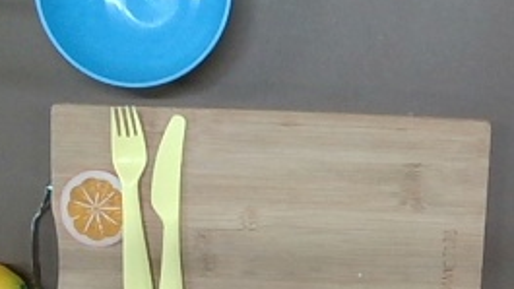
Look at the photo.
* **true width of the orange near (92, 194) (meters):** 0.046
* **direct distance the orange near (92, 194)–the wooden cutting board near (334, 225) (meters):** 0.184
